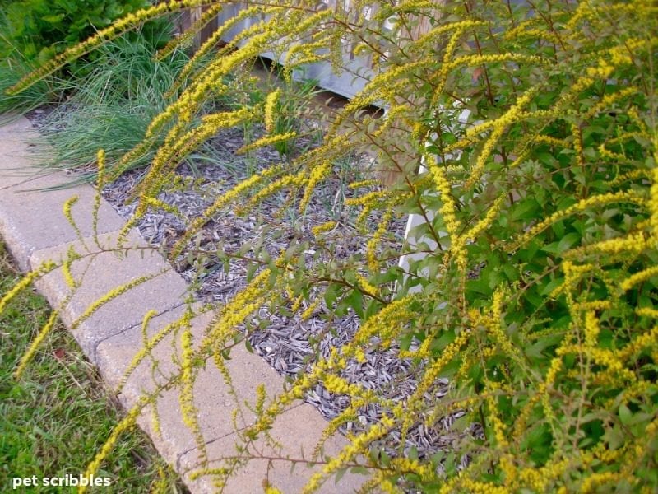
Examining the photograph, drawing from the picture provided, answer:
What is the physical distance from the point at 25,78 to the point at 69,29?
10.8 ft

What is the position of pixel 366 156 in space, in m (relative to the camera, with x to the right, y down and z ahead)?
(0.23, -0.54, 3.65)

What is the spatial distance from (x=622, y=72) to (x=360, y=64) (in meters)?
2.72

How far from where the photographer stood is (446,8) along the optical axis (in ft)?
5.14

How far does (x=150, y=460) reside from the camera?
210 centimetres

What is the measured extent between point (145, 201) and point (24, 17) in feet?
11.7

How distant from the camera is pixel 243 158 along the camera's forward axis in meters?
3.78

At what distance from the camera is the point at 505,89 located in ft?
5.39

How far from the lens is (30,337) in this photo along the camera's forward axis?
2551 mm

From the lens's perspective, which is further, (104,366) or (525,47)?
(104,366)

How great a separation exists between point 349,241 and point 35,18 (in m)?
3.02

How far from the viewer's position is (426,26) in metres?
2.86

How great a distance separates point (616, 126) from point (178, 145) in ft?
3.58

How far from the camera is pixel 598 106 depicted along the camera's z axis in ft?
4.32

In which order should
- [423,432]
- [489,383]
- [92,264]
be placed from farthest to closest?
[92,264], [423,432], [489,383]

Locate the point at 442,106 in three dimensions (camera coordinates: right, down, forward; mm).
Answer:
(356, -438, 1887)

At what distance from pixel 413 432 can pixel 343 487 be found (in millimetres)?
374

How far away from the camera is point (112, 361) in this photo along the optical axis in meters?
2.29

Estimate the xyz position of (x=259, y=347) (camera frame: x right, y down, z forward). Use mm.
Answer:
(-280, 406, 2432)

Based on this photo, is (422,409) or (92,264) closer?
(422,409)

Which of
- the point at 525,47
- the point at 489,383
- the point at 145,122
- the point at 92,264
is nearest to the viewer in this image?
the point at 489,383

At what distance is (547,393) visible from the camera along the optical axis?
3.29ft

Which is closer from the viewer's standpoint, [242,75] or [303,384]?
[303,384]
